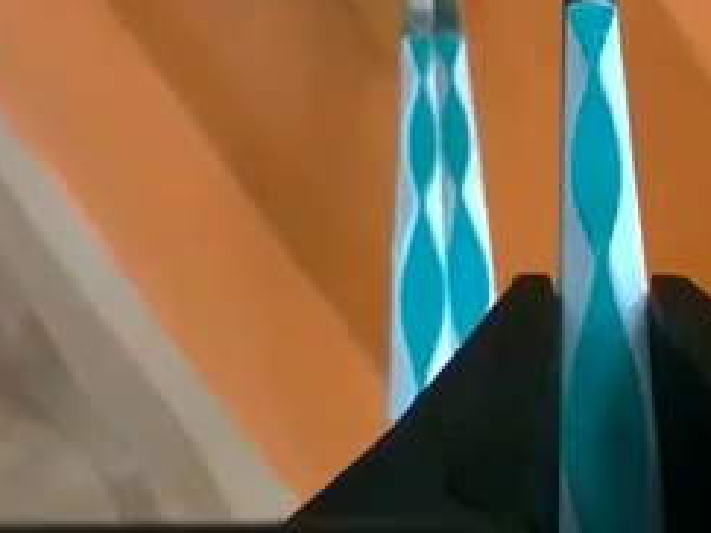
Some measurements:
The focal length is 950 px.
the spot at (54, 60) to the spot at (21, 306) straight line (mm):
58
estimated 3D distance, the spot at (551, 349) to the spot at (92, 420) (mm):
183
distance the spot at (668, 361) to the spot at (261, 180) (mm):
155
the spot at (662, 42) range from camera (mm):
216
